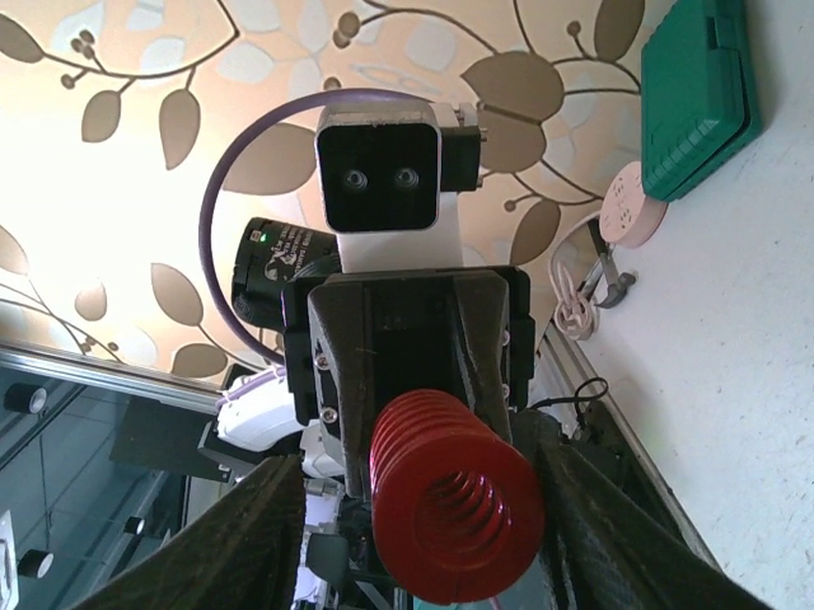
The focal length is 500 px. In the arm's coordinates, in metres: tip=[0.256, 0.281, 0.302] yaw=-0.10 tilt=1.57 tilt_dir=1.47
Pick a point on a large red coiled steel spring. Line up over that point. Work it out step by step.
Large red coiled steel spring: pixel (459, 520)
Spot straight below the gripper: (441, 481)
Offset right in the picture ≈ -0.002 m
Offset up in the picture ≈ -0.006 m
Picture right, in the arm's axes = (cos(yaw), sin(yaw)) = (cos(-0.10), sin(-0.10)) = (0.995, -0.100)
Picture up, in the arm's axes = (-sin(yaw), cos(yaw)) = (0.100, 0.995)
Move = offset right * picture right + offset up * picture up = -0.002 * (0.995, -0.100) + (-0.006) * (0.100, 0.995) = (-0.003, -0.006) m
New position = tip + move = (0.256, 0.281) + (-0.003, -0.006) = (0.253, 0.275) m
Length of the move = sqrt((-0.003)^2 + (-0.006)^2) = 0.007 m
Already lined up (within 0.02 m)? 0.007 < 0.02, so yes
